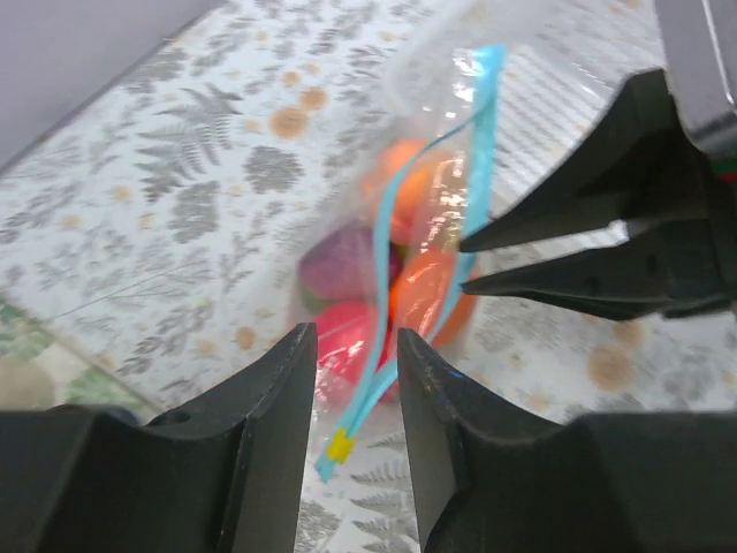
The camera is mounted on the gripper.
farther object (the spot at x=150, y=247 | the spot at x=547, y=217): The spot at x=150, y=247
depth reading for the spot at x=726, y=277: 124 mm
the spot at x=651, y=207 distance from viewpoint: 177 mm
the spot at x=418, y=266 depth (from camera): 254 mm
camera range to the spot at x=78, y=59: 482 mm
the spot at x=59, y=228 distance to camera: 463 mm
